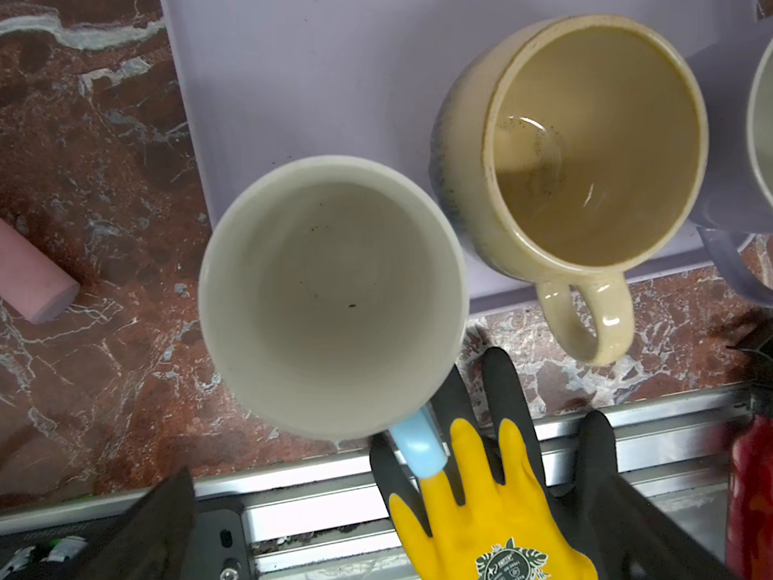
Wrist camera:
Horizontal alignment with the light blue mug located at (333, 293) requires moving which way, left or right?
left

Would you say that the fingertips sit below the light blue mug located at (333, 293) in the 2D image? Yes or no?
yes

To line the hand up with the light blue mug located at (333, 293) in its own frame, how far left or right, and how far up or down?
left: 30 mm / down: 29 mm

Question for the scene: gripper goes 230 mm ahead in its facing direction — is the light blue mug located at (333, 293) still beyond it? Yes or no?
no

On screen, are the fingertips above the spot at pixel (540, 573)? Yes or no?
yes

